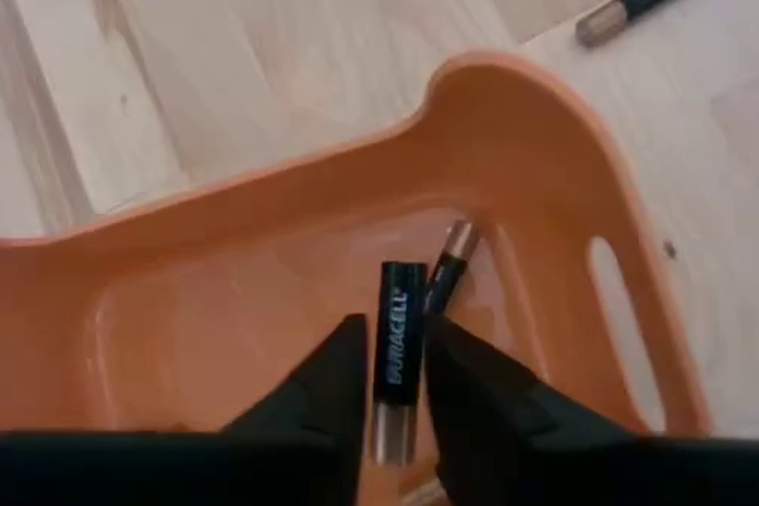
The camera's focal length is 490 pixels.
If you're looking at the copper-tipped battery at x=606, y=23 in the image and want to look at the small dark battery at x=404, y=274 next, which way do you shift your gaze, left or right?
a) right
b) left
b) left
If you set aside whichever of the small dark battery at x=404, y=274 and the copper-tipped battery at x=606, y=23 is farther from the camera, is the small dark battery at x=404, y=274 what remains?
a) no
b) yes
b) yes
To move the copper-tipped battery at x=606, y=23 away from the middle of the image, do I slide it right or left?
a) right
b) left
a) right
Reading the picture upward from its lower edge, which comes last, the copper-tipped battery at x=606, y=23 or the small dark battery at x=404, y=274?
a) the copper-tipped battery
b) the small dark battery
a) the copper-tipped battery
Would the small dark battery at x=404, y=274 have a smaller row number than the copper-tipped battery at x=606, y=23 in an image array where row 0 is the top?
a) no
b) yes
a) no
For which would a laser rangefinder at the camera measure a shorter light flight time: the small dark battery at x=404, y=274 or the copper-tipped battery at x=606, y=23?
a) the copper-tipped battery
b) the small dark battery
b) the small dark battery
